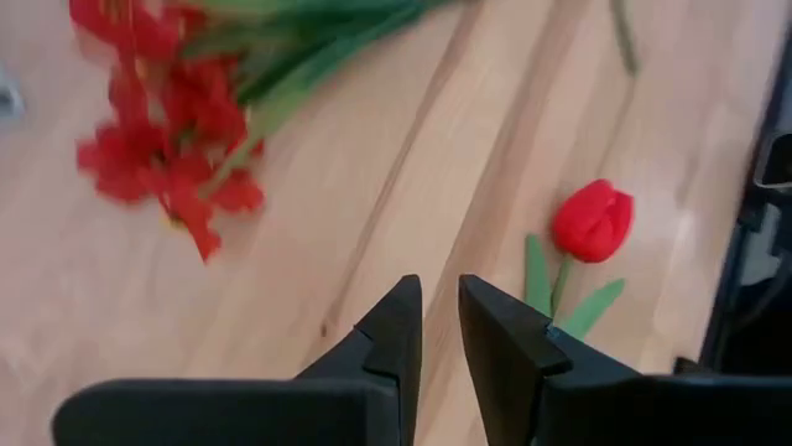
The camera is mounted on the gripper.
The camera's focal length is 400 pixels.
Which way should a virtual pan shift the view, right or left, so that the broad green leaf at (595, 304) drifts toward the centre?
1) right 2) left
1
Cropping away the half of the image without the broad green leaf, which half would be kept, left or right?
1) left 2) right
2
